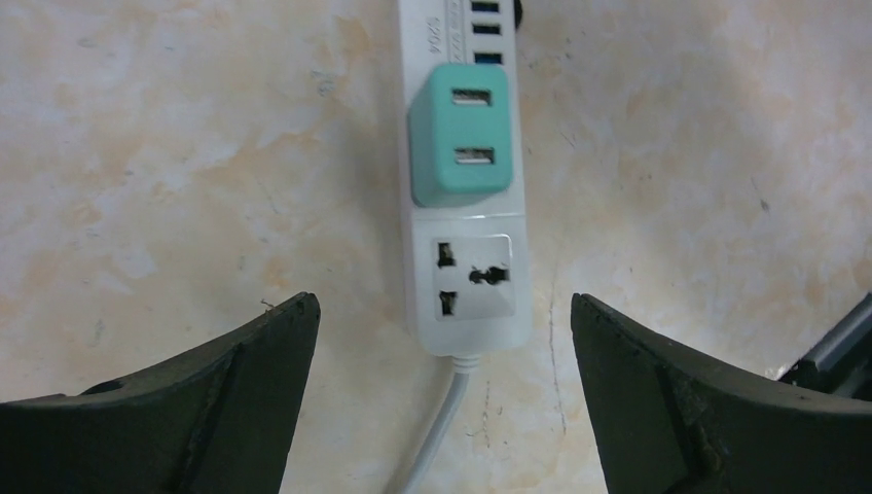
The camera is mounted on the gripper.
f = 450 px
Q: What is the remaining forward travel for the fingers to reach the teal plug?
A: 3.5 cm
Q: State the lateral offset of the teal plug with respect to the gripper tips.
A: Right by 0.5 cm
